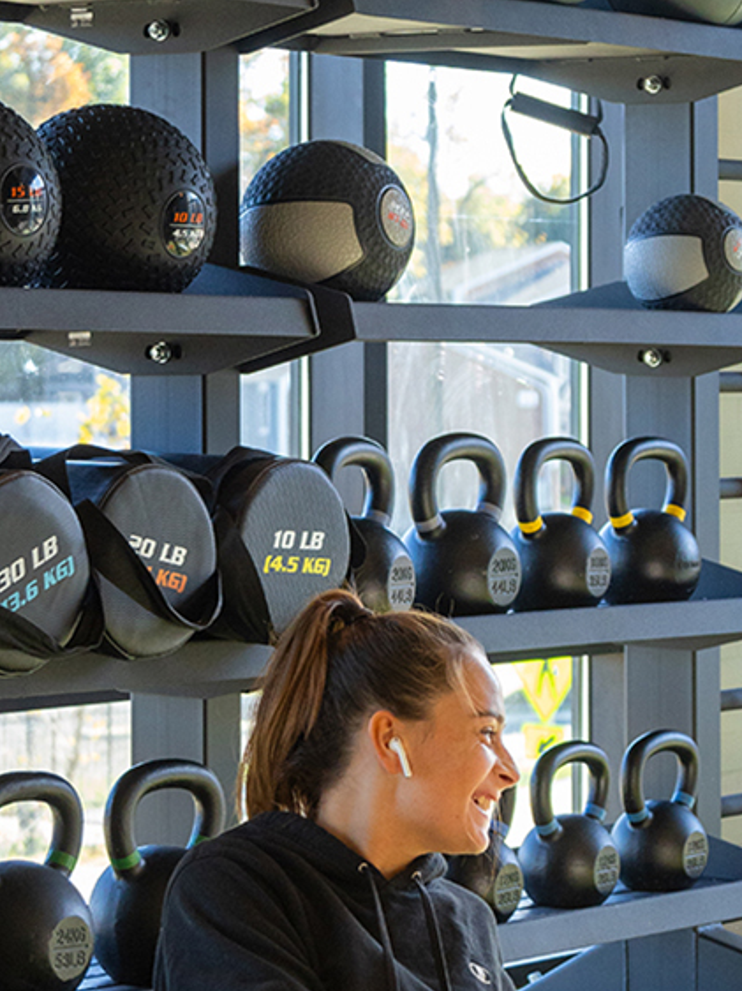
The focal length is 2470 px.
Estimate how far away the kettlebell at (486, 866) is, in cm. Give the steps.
Endpoints: (504, 791), (504, 922)
True size ≈ 21.8 cm
Apparent size = 922 − 791 = 131 px
Depth = focal length × true size ÷ apparent size = 2470 × 21.8 ÷ 131 = 411.0 cm
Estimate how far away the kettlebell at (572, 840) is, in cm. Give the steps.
Endpoints: (557, 743), (574, 908)
True size ≈ 28.5 cm
Apparent size = √((574 − 557)² + (908 − 743)²) = 166 px
Depth = focal length × true size ÷ apparent size = 2470 × 28.5 ÷ 166 = 424.1 cm
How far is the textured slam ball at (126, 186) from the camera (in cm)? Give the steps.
Endpoints: (126, 104), (126, 290)
True size ≈ 26.1 cm
Apparent size = 290 − 104 = 186 px
Depth = focal length × true size ÷ apparent size = 2470 × 26.1 ÷ 186 = 346.6 cm
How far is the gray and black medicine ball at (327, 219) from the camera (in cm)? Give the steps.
Endpoints: (239, 220), (416, 220)
True size ≈ 26.9 cm
Apparent size = 416 − 239 = 177 px
Depth = focal length × true size ÷ apparent size = 2470 × 26.9 ÷ 177 = 375.4 cm
